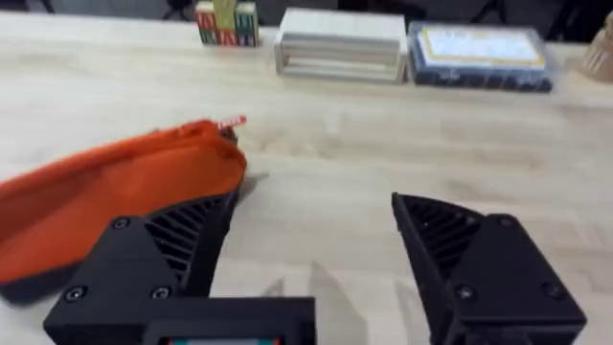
Could you estimate how far point <416, 322> is from the camera? Use a full sentence. -> The camera is separated from point <416, 322> by 28.2cm.
what is distance of point <329, 145> to the camera
Use a full sentence. -> From where the picture was taken, point <329, 145> is about 41.8cm away.
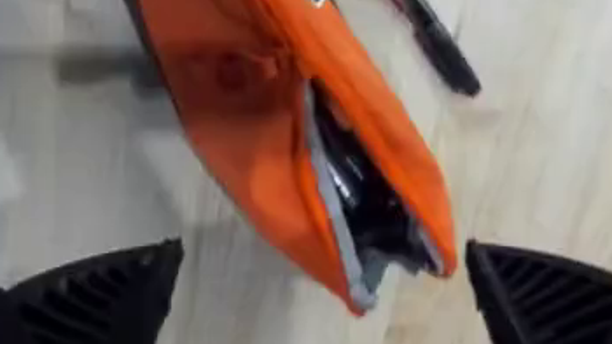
Could you estimate how far point <170, 325> is from the camera? Use a full sentence. -> The camera is separated from point <170, 325> by 36.2cm.
what is distance of point <472, 133> to the camera
Use a full sentence. -> From where the picture was taken, point <472, 133> is about 39.9cm away.
